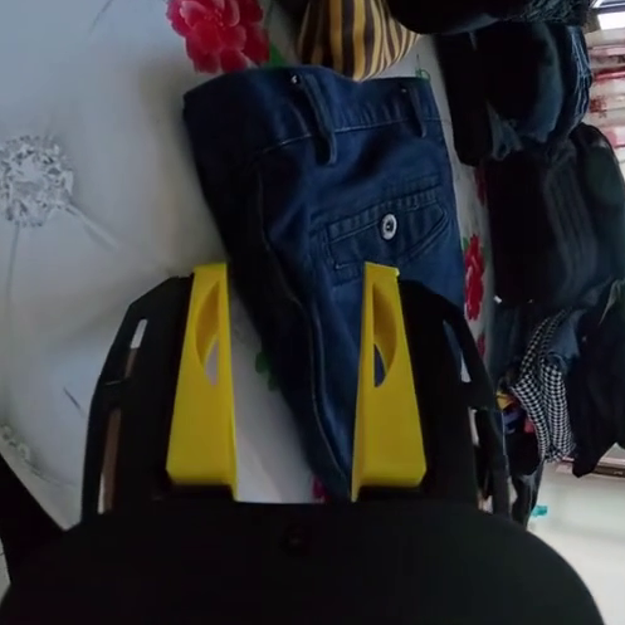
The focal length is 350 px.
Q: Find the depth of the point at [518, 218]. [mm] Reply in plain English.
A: The depth of the point at [518, 218] is 804 mm.
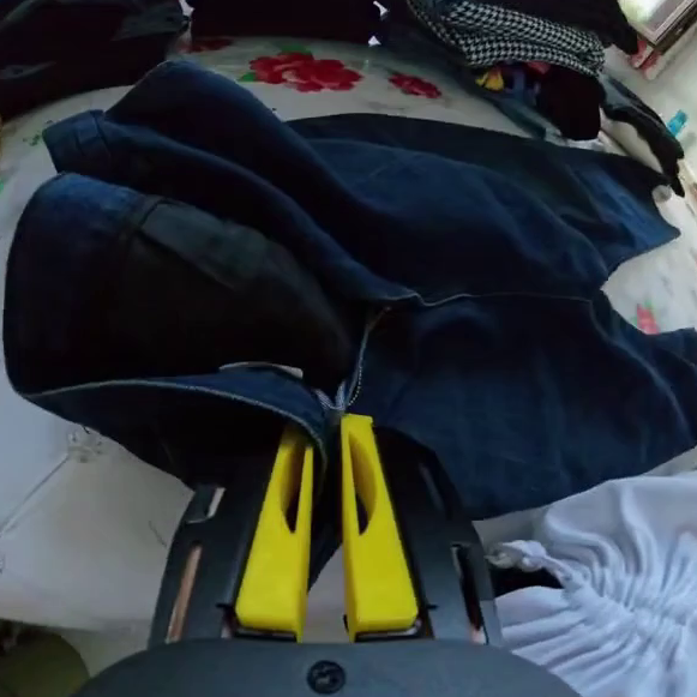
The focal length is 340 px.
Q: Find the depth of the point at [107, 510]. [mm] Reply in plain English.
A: The depth of the point at [107, 510] is 211 mm.
